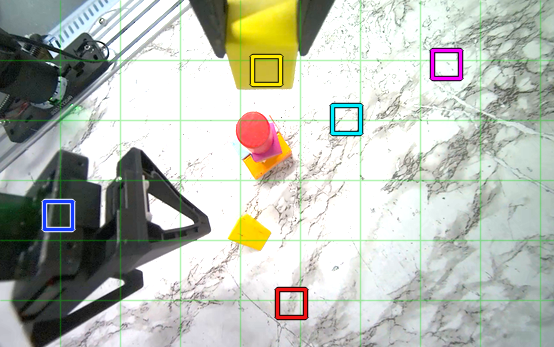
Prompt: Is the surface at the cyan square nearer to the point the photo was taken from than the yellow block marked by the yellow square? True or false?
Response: false

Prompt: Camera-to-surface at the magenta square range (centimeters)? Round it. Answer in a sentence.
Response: The estimated depth of the surface at the magenta square from the camera is 29 cm.

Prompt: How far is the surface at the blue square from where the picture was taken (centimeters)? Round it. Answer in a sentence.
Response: The surface at the blue square sits 9 cm from the camera.

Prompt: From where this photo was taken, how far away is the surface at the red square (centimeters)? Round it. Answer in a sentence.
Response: Seen from the camera, the surface at the red square lies at a depth of 29 cm.

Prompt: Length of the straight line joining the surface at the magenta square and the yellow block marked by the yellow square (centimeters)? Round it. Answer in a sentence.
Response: From the surface at the magenta square to the yellow block marked by the yellow square it is 32 cm.

